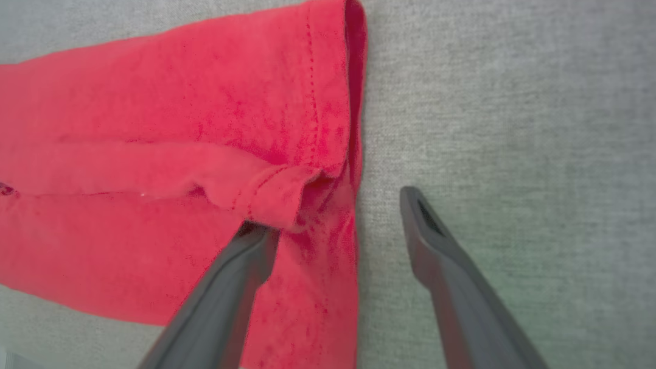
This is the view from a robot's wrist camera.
The distance from the camera to point <90, 204> is 16 cm.
Of point <201, 302> and point <299, 131>, the one with the larger depth is point <299, 131>.
Point <616, 117> appears at a camera distance of 9 cm.
In this image, the depth of point <532, 217> is roughly 9 cm.
